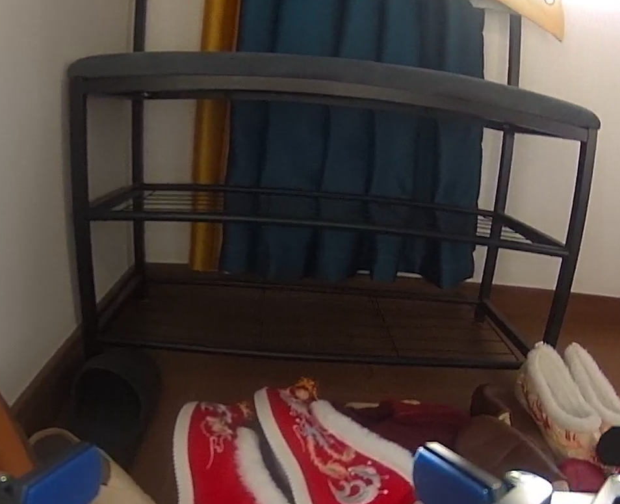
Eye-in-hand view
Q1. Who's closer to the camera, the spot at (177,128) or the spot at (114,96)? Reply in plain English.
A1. Of the spot at (177,128) and the spot at (114,96), nearest the camera position is the spot at (114,96).

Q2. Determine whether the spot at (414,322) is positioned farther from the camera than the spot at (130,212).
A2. yes

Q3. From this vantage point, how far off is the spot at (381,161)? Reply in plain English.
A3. The spot at (381,161) is at a depth of 97.6 centimetres.

